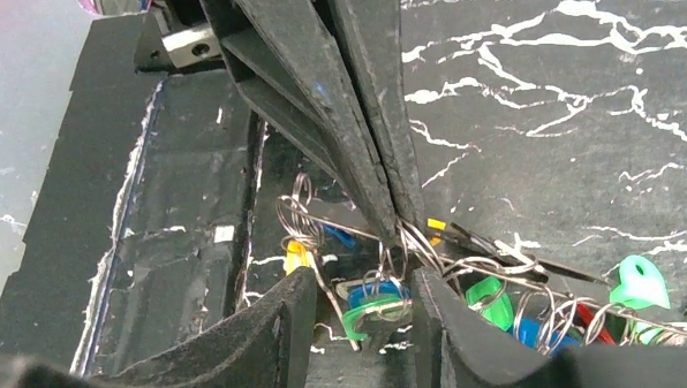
### How far is the point at (90, 334) from me, looking through this camera?
1. 3.1 inches
2. 9.6 inches
3. 5.5 inches
2

### For this photo, is the point at (129, 98) or the point at (506, 127) closer to the camera?
1. the point at (129, 98)
2. the point at (506, 127)
2

### Range to the point at (220, 207)?
1. 10.6 inches
2. 3.5 inches
3. 6.1 inches
1

### So how far away from us is the point at (27, 42) in this picture?
1. 14.5 inches
2. 30.5 inches
3. 136.1 inches
4. 64.5 inches
1

### At what distance from the camera does the point at (583, 218) appear?
1. 8.9 inches
2. 17.4 inches
1

### Quick one: depth of the point at (646, 84)?
1. 24.2 inches
2. 6.5 inches
3. 15.6 inches
4. 10.1 inches
4

### How far off is the point at (129, 98) from the point at (583, 218)?
1. 20.2 inches
2. 10.6 inches
2

